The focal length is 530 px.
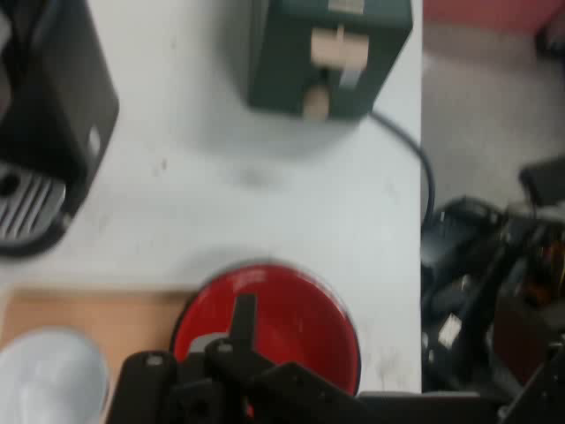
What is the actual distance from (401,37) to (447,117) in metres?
0.919

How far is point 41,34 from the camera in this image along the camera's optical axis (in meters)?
0.352

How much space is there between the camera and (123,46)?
0.603 metres

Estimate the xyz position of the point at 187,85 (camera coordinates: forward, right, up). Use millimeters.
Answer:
(596, -106, 140)

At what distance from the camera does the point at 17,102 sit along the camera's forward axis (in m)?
0.382

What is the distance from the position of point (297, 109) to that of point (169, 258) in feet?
0.671

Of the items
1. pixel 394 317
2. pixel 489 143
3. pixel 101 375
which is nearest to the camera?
pixel 101 375

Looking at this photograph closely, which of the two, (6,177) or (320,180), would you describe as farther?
(320,180)

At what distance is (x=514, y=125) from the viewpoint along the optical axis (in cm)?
135.4

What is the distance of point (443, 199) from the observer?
4.048ft

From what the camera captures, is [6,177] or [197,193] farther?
[197,193]

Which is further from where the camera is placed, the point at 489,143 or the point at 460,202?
the point at 489,143

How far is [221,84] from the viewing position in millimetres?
604

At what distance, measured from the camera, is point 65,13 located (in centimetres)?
37.6

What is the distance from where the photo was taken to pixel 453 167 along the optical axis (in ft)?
4.174

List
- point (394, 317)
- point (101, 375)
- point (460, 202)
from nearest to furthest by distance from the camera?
point (101, 375), point (394, 317), point (460, 202)

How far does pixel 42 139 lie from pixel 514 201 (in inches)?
43.72

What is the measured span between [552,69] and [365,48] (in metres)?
1.206

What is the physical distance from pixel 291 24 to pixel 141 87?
212 millimetres

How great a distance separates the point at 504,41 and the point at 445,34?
0.172 meters

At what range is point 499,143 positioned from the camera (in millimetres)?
1325

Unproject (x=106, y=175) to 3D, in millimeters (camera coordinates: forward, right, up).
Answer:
(536, -176, 36)

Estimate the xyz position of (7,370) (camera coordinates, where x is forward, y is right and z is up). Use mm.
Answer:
(429, -219, -127)
